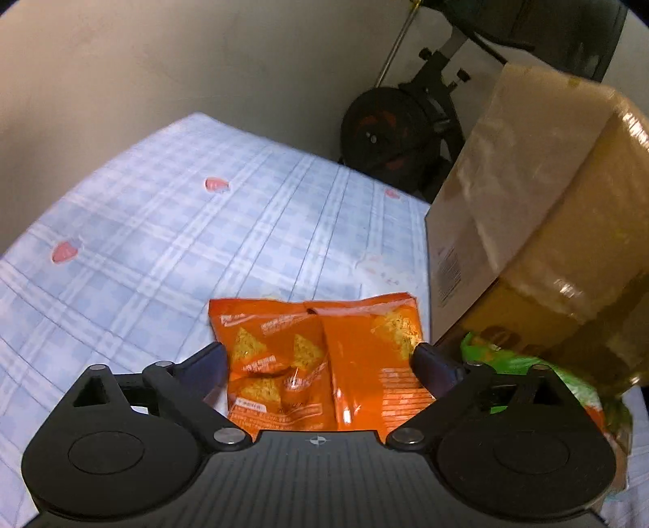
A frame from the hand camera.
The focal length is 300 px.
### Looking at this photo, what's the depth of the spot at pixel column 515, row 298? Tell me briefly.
Close to 0.165 m.

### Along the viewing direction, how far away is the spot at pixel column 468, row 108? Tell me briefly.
1.045 m, roughly.

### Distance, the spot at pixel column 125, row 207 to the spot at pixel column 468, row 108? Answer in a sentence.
My estimate is 1.314 m.

